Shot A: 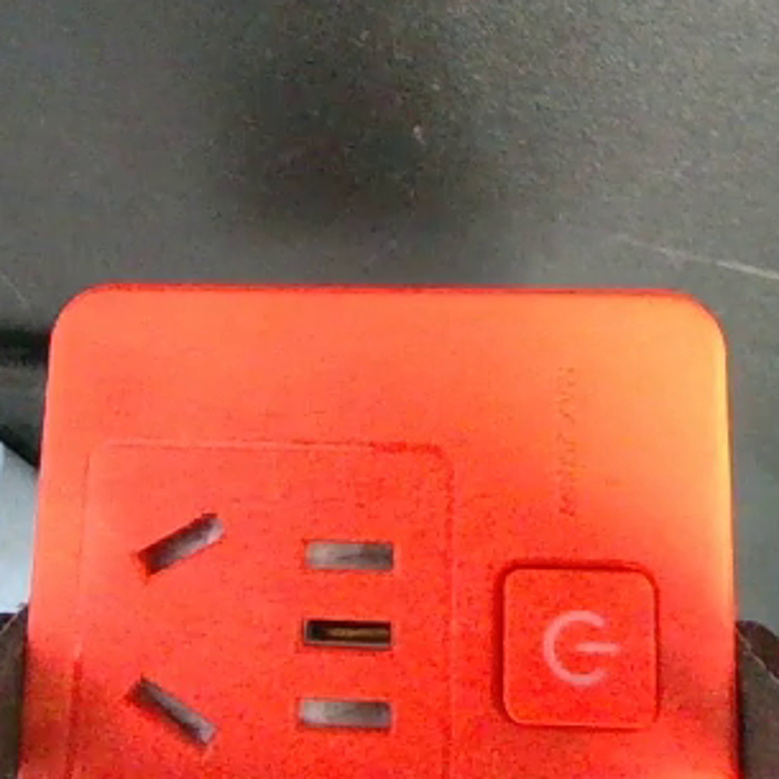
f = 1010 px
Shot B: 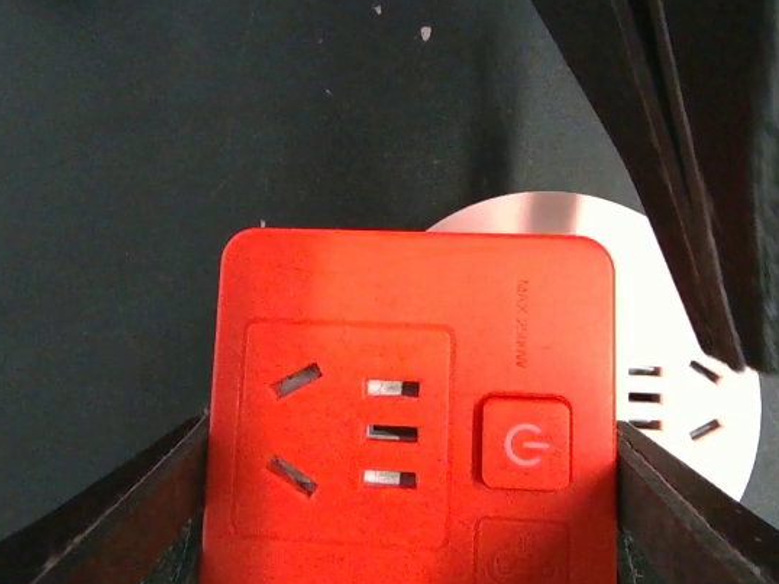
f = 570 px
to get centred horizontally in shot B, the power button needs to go left.
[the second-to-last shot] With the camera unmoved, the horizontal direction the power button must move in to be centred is left.
